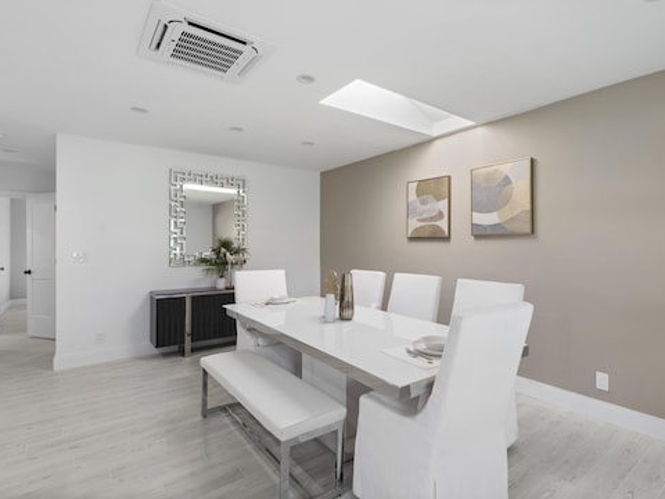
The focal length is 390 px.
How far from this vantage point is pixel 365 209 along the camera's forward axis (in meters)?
4.79

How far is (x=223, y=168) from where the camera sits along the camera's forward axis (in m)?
4.90

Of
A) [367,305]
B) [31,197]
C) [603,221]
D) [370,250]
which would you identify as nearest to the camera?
[603,221]

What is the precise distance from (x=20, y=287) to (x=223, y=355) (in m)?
8.24

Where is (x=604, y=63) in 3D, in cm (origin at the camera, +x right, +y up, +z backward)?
(167, 114, -224)

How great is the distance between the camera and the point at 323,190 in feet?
18.4

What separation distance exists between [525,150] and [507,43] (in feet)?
3.93

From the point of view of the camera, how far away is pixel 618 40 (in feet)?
6.57

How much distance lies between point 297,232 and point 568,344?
144 inches

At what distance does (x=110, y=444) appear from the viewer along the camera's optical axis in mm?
2481

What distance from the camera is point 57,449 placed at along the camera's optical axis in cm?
244

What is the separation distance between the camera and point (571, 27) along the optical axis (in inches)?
74.8

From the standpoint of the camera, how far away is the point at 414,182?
4.07m

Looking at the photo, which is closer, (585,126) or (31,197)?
(585,126)

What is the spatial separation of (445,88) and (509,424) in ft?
7.31

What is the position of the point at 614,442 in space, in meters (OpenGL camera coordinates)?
(1.76, -1.20, -2.27)

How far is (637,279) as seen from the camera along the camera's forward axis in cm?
240

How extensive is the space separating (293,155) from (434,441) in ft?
12.7

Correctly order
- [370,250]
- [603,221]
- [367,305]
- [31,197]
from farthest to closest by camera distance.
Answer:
1. [31,197]
2. [370,250]
3. [367,305]
4. [603,221]

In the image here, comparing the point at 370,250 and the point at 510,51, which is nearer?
the point at 510,51

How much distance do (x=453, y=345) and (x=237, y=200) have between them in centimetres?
412

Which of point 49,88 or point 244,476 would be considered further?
point 49,88

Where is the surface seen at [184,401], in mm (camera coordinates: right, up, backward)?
(-1127, -1174, -3100)
